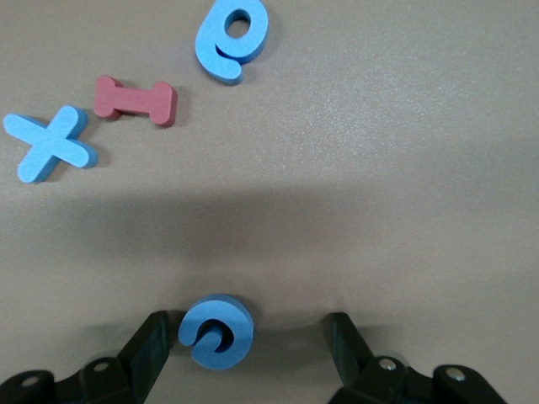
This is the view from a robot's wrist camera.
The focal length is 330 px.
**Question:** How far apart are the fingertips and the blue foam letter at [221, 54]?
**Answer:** roughly 0.125 m

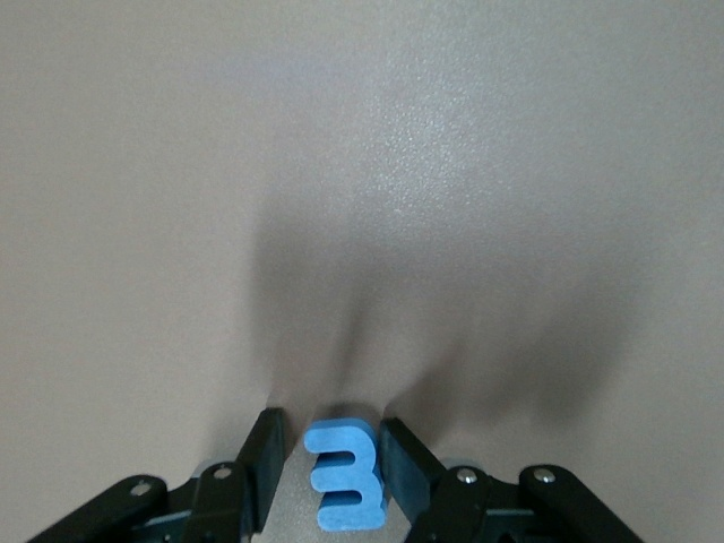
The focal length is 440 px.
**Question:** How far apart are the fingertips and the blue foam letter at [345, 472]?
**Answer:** roughly 0.025 m

